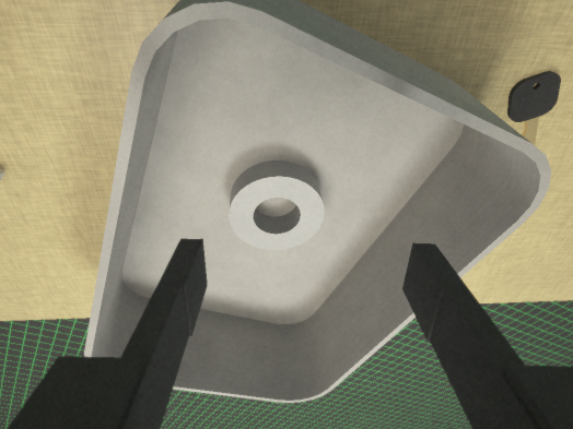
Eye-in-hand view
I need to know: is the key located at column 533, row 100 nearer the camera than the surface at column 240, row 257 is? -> yes
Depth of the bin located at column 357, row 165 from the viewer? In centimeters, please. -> The bin located at column 357, row 165 sits about 23.8 cm away.
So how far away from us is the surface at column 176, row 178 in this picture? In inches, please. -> About 9.2 in.
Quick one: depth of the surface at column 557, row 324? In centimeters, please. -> It's 39.8 cm away.
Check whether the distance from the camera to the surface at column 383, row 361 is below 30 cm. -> no
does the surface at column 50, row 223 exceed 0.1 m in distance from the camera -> yes
